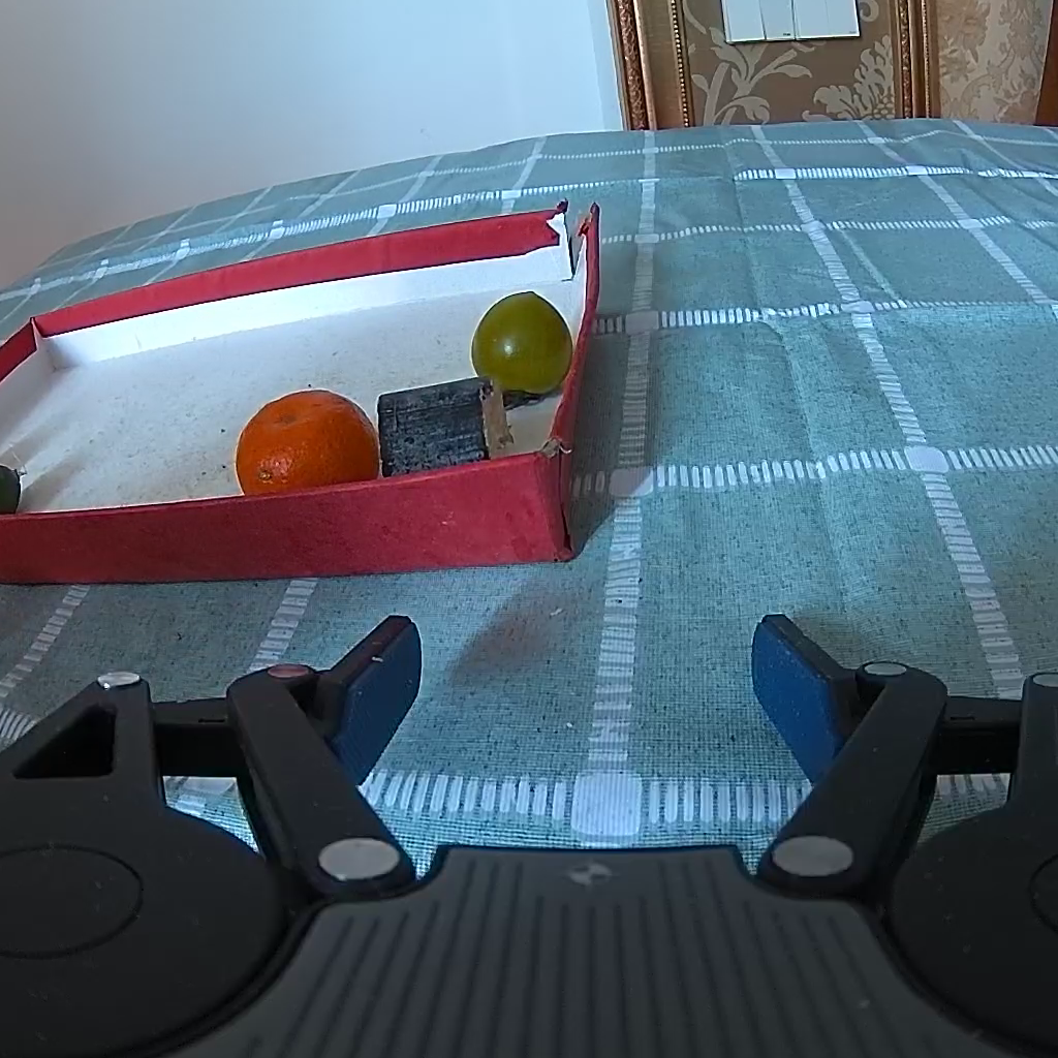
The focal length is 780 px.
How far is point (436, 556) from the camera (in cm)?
20.3
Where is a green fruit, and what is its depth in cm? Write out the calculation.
Position in the image: (523, 343)
Opposite edges: (517, 391), (528, 292)
Size in the image = √((528 - 517)² + (391 - 292)²) = 100 px
Real size ≈ 3.4 cm
Depth = focal length × real size / size in the image = 780 × 3.4 / 100 = 26.5 cm
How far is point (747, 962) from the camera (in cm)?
4.5
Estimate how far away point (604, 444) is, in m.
0.246
